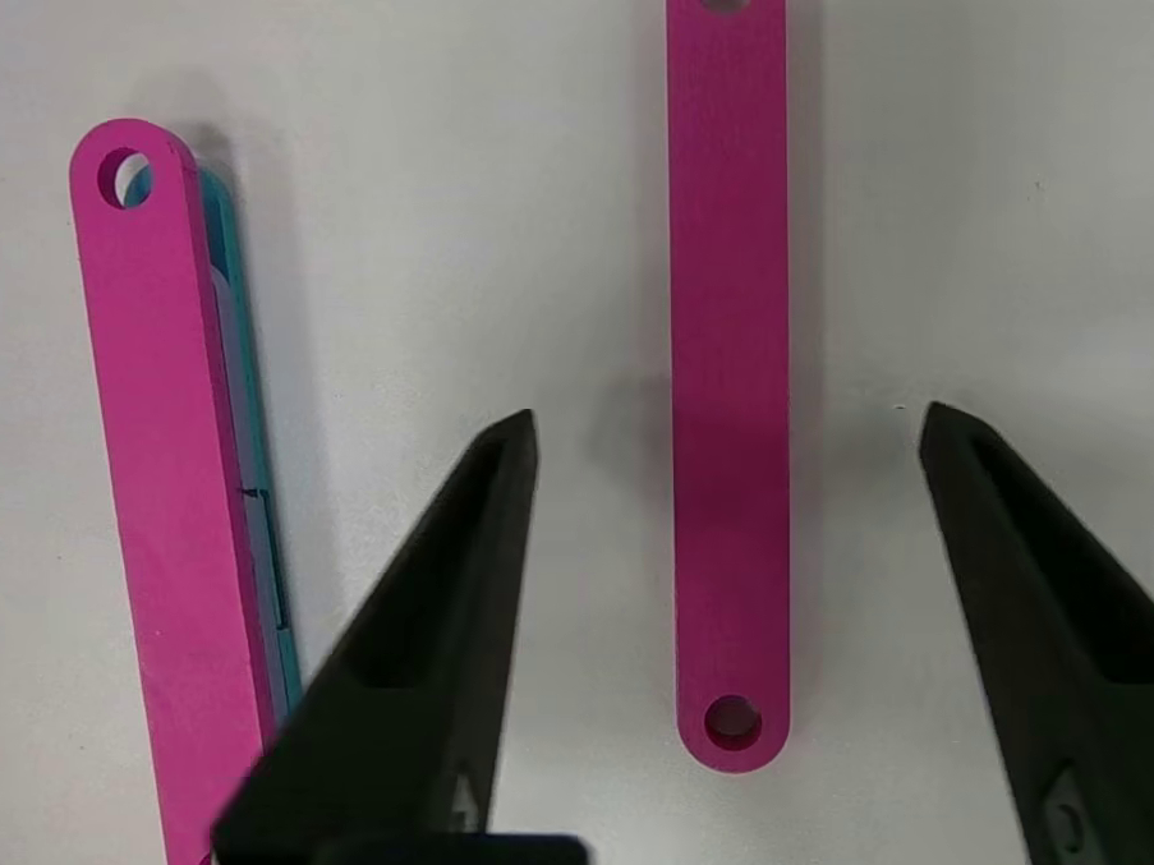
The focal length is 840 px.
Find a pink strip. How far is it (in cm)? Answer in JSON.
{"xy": [730, 180], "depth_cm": 12.5}
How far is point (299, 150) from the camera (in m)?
0.14
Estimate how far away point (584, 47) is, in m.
0.13
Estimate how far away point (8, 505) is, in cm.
14.7
